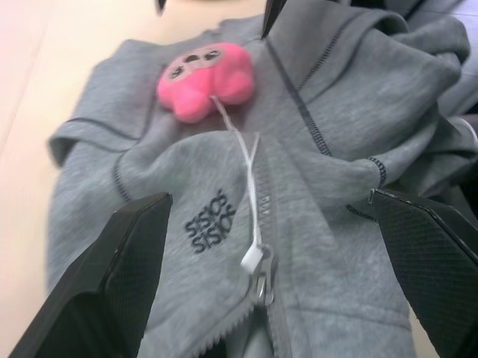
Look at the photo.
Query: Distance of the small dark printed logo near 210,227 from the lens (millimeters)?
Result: That's 170 mm.
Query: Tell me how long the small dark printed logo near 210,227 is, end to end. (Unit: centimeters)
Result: I'd say 3.3 cm.
